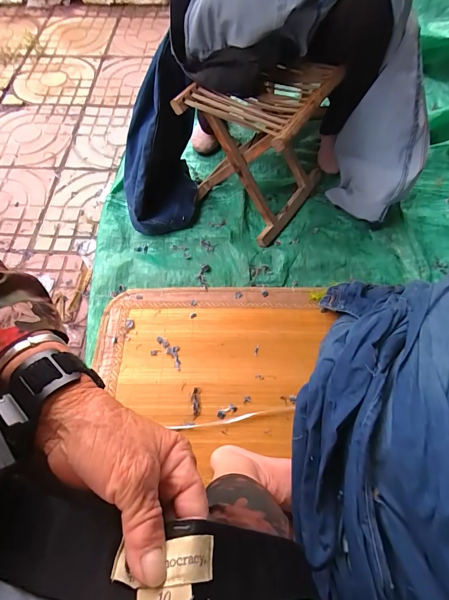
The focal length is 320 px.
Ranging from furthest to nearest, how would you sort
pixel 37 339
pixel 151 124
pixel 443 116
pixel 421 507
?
pixel 443 116 → pixel 151 124 → pixel 421 507 → pixel 37 339

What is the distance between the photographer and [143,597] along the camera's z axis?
0.563ft

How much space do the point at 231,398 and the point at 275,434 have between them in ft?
0.356

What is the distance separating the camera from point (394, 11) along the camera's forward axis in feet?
1.967

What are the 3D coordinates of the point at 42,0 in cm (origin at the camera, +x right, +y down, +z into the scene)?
(-88.0, -144.2, 156.4)

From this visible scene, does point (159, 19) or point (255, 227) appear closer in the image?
point (255, 227)

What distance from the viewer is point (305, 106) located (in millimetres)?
620

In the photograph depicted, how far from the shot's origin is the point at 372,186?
2.832 feet

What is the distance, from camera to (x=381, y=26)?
634 mm

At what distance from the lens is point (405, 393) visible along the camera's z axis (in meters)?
0.518

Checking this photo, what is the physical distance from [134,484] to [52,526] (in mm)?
66

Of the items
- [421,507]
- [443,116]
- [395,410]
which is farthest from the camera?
[443,116]

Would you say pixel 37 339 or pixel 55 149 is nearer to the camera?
pixel 37 339

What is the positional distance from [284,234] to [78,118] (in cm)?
86.7

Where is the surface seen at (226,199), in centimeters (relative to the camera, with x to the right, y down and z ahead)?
(0.5, -28.3, 91.5)

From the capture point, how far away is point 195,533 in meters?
0.192

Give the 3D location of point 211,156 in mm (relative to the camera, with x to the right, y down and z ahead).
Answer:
(-41, -451, 1022)

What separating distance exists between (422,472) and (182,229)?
711mm

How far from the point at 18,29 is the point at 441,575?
2.277m

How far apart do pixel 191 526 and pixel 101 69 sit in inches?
62.41

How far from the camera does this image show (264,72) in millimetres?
639

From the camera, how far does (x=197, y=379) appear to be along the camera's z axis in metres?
0.677

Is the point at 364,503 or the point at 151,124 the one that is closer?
the point at 364,503
